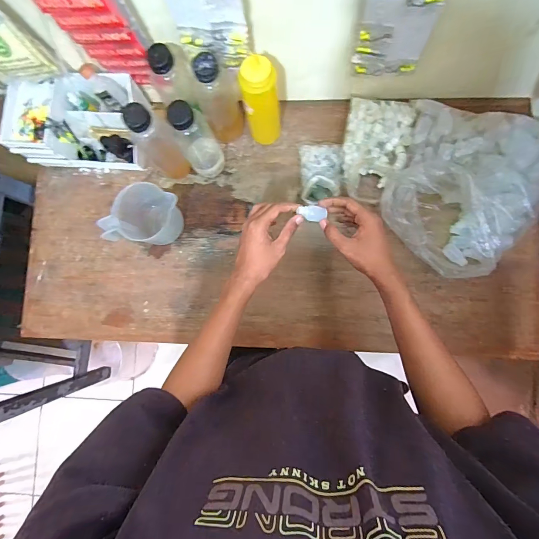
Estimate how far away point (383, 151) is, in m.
0.612
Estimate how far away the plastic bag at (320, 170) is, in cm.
64.3
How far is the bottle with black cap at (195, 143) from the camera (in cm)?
58.4
